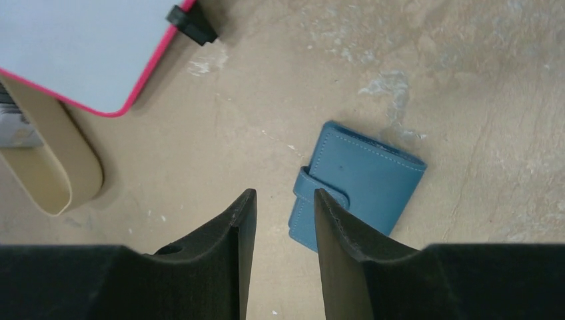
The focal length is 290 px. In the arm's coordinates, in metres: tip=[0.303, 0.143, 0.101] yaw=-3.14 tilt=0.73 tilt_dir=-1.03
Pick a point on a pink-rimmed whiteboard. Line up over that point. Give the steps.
Pink-rimmed whiteboard: at (83, 47)
Spot straight below the gripper: (326, 160)
Gap right in the image ≈ -0.195 m
Gap up in the image ≈ 0.082 m
Image right, in the arm's axes = (cos(yaw), sin(yaw)) = (cos(-3.14), sin(-3.14)) = (-1.000, -0.002)
Image up, in the arm's axes = (-sin(yaw), cos(yaw)) = (0.002, -1.000)
Move = gap right · image right + gap up · image up = -0.195 · (-1.000, -0.002) + 0.082 · (0.002, -1.000) = (0.195, -0.082) m
Goal = tip + move = (0.303, 0.143) + (0.195, -0.082) = (0.498, 0.061) m
Length of the move = √(0.195² + (-0.082)²) = 0.212 m
Lined up before moving (within 0.02 m)? 0.212 ≥ 0.02, so no
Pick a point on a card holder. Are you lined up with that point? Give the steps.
Card holder: at (370, 175)
Spot straight below the gripper: (326, 160)
Gap right in the image ≈ 0.032 m
Gap up in the image ≈ -0.007 m
Image right, in the arm's axes = (cos(yaw), sin(yaw)) = (cos(-3.14), sin(-3.14)) = (-1.000, -0.002)
Image up, in the arm's axes = (-sin(yaw), cos(yaw)) = (0.002, -1.000)
Move = gap right · image right + gap up · image up = 0.032 · (-1.000, -0.002) + (-0.007) · (0.002, -1.000) = (-0.032, 0.007) m
Goal = tip + move = (0.303, 0.143) + (-0.032, 0.007) = (0.271, 0.150) m
Length of the move = √((-0.032)² + 0.007²) = 0.033 m
Lined up (within 0.02 m)? 0.033 ≥ 0.02, so no
